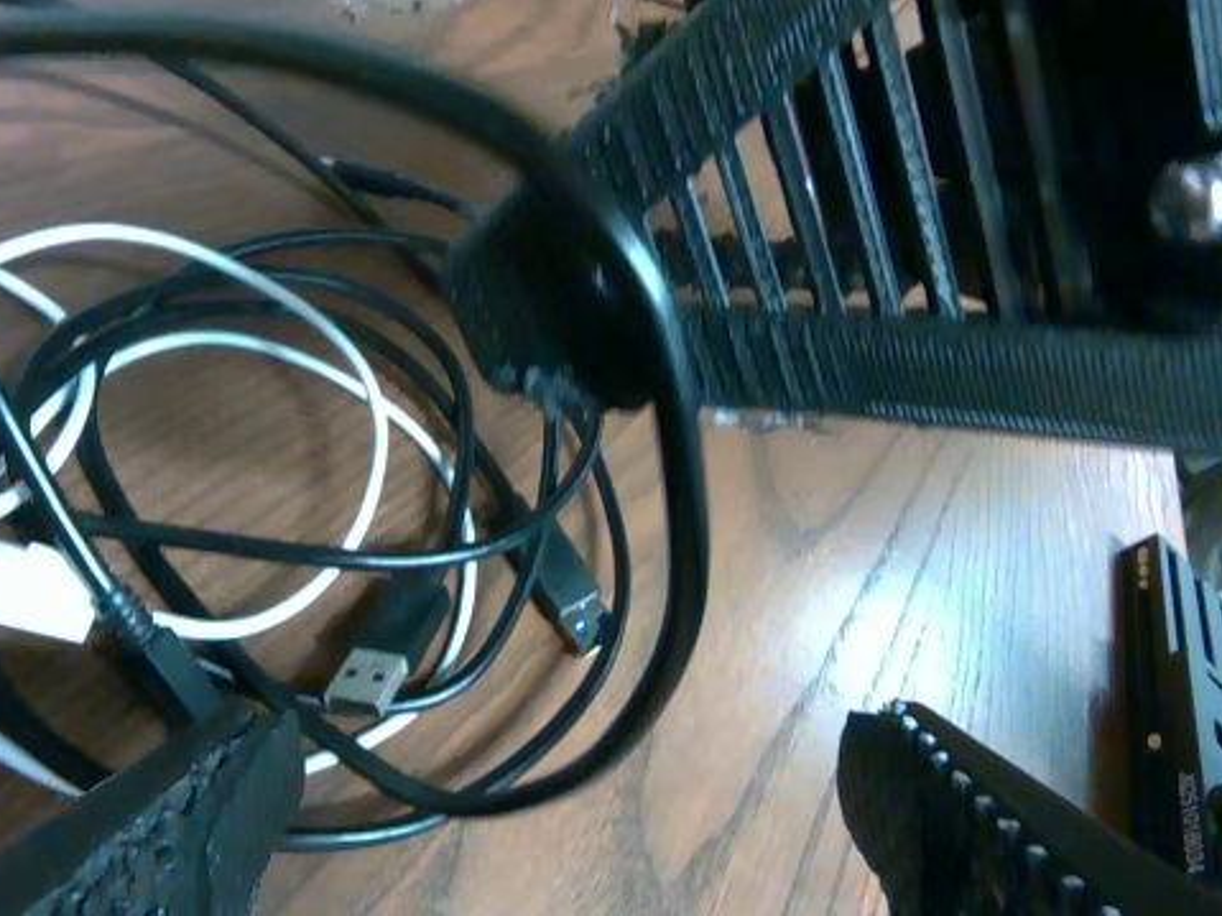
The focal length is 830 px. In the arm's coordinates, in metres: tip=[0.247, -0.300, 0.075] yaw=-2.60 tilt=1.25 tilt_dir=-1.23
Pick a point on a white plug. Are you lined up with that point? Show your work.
White plug: at (1, 580)
Where the gripper would land if lowered vertically: (322, 907)
Gap right in the picture ≈ -0.069 m
Gap up in the picture ≈ 0.035 m
Picture right, in the arm's axes = (cos(yaw), sin(yaw)) = (cos(-2.60), sin(-2.60)) = (-0.857, -0.516)
Picture up, in the arm's axes = (-sin(yaw), cos(yaw)) = (0.516, -0.857)
Move = gap right × picture right + gap up × picture up = -0.069 × (-0.857, -0.516) + 0.035 × (0.516, -0.857) = (0.077, 0.006) m
Target = tip + move = (0.247, -0.300) + (0.077, 0.006) = (0.324, -0.294) m
Distance to move = √(0.077² + 0.006²) = 0.077 m
Lined up (within 0.02 m)? 0.077 ≥ 0.02, so no
